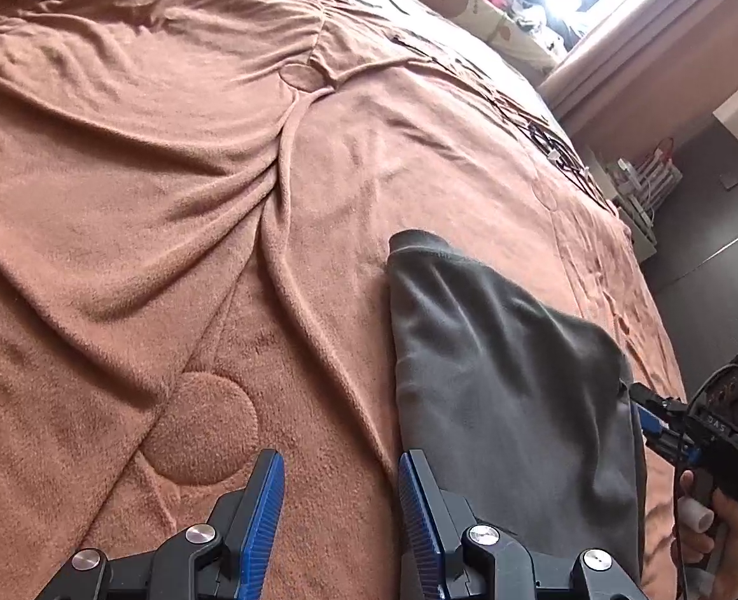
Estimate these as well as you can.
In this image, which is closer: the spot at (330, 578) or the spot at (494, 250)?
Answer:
Looking at the spot at (330, 578) and the spot at (494, 250), what sits nearer the lens is the spot at (330, 578).
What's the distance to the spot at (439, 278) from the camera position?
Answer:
In this image, the depth of the spot at (439, 278) is roughly 25.2 cm.
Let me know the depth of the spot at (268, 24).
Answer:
The distance between the lens and the spot at (268, 24) is 39.4 cm.
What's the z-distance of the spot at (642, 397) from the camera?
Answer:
Judging by eye, the spot at (642, 397) is 26.0 cm from the camera.
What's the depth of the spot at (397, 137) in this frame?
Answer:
Along the camera's viewing axis, the spot at (397, 137) is 39.8 cm out.
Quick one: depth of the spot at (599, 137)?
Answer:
Looking through the camera, the spot at (599, 137) is about 137.7 cm away.
